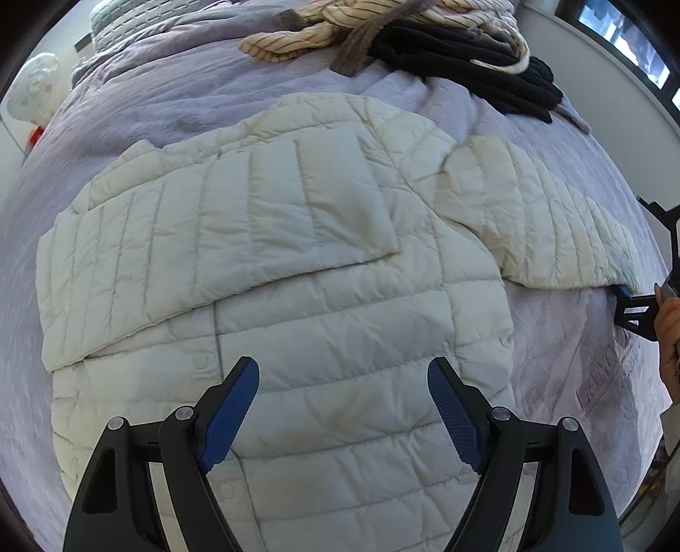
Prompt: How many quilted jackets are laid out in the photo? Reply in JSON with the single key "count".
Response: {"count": 1}

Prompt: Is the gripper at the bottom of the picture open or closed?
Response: It is open

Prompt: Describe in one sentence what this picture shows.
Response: A cream quilted jacket lies on a lilac bed cover with one sleeve folded across it, while a black gripper with blue inner pads reaches in from the bottom and another gripping device is near the end of the other sleeve at the right.

Prompt: camera to the cream quilted jacket @ column 272, row 263 distance pls
Give it in centimetres. A rough figure will do.
Response: 15 centimeters

Prompt: Depth to the lilac bed cover @ column 178, row 106, please. Give it in centimetres. A rough figure will do.
Response: 26 centimeters

